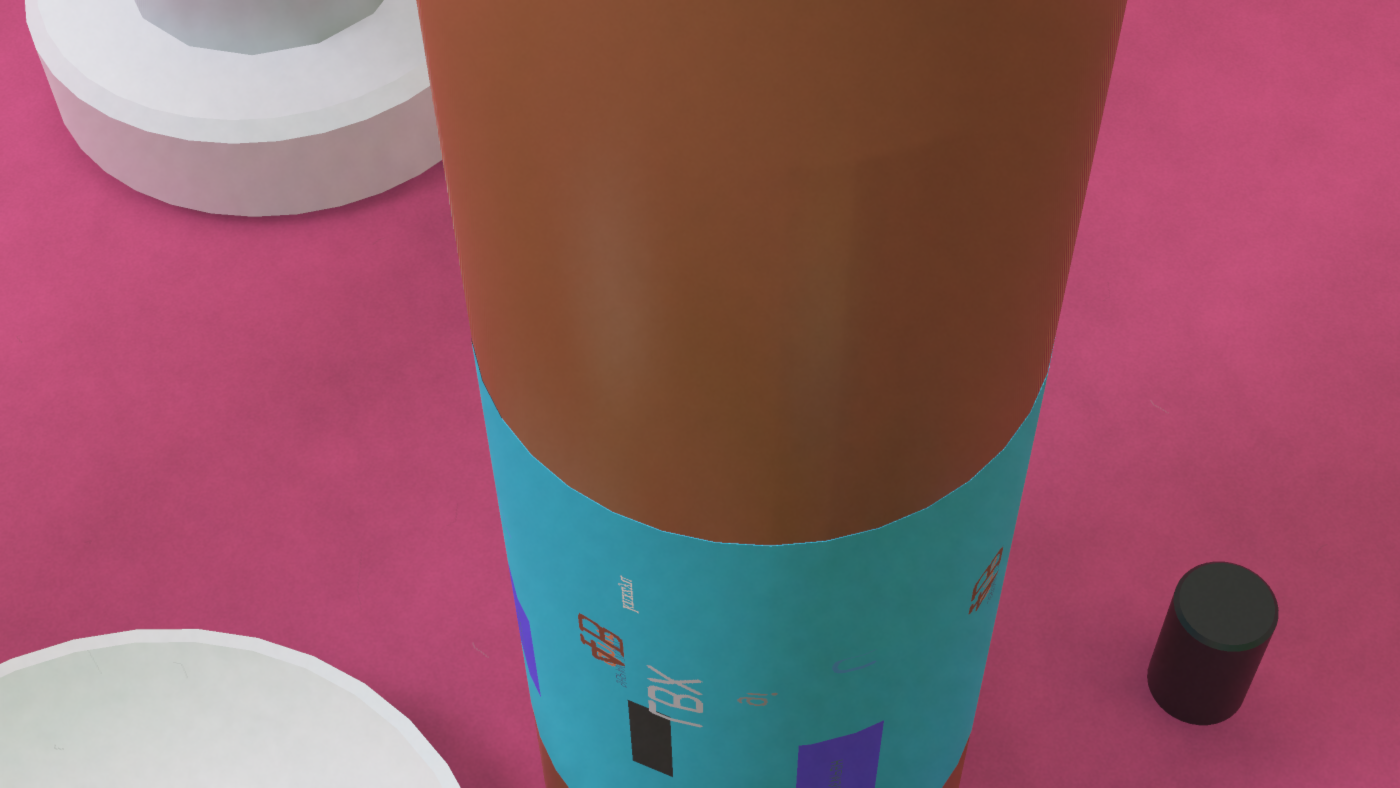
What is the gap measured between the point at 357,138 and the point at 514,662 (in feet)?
0.466

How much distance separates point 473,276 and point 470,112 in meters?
0.039

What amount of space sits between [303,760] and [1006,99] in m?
0.249

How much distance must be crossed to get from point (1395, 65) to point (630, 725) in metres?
0.325

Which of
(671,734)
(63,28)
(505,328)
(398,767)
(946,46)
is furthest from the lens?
(63,28)

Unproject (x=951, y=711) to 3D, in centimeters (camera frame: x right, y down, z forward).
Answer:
(4.4, 5.5, 35.5)

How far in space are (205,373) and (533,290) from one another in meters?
0.259

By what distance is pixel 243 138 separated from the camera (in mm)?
496

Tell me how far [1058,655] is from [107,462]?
0.734ft

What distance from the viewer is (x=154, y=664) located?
0.417 m

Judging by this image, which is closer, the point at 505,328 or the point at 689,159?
the point at 689,159

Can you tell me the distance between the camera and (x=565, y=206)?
9.29 inches

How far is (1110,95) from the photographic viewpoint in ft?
1.790

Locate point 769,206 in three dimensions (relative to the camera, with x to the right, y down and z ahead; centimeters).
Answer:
(0.8, -2.1, 22.5)

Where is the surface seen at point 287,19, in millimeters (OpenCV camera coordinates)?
(-102, -92, 502)

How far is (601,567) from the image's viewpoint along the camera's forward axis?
0.300 m

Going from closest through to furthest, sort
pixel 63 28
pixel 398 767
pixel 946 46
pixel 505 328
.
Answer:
pixel 946 46
pixel 505 328
pixel 398 767
pixel 63 28

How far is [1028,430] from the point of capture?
0.300 meters

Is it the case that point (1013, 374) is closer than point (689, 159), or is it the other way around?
point (689, 159)

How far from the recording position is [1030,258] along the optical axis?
0.254m

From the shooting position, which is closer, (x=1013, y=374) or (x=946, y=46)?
(x=946, y=46)

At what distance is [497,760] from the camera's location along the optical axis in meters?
0.433

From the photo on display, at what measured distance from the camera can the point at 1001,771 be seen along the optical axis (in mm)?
430
